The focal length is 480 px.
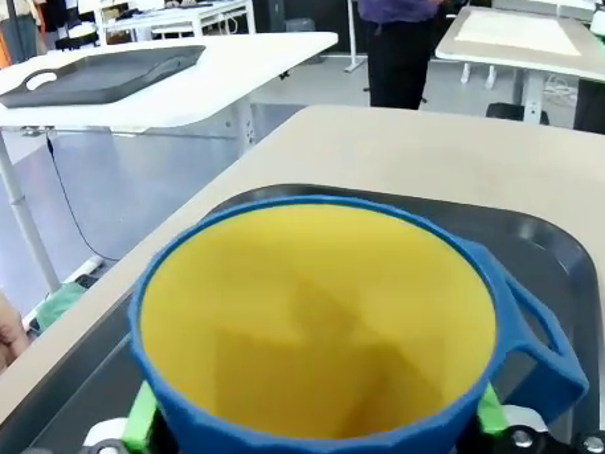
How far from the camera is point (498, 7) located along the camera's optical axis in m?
3.13

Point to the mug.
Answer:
[315,319]

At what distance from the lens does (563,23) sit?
1843 millimetres

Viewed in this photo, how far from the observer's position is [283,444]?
69 mm

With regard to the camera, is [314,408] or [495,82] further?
[495,82]

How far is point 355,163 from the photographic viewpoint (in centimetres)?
43.1

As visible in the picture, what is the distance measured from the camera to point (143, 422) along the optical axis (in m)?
0.10

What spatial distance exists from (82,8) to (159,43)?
9.523 ft

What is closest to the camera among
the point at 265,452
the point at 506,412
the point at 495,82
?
the point at 265,452

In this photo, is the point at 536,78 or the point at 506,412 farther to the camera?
the point at 536,78

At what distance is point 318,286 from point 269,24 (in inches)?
195.93

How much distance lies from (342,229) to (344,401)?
0.06 metres

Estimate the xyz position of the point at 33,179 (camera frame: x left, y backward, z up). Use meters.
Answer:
(1.705, -2.706, 0.306)

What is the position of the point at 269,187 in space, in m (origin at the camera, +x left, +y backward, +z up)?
(0.026, -0.375, 0.031)

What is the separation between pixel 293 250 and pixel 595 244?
0.27 meters

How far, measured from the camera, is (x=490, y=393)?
0.350ft

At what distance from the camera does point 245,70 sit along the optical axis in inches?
31.32

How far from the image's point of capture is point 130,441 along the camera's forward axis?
9.3 cm
